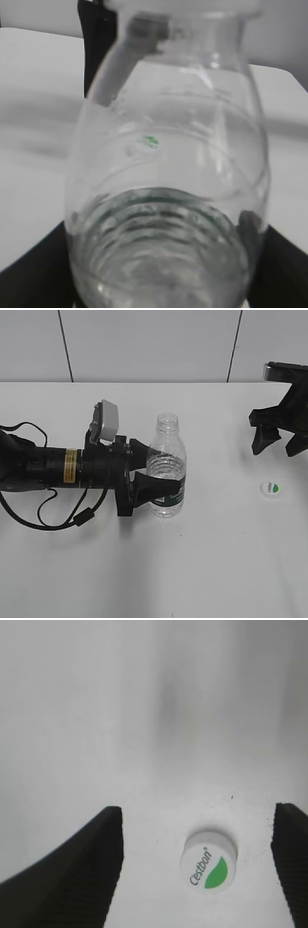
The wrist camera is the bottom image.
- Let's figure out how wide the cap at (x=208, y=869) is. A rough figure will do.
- 0.03 m.
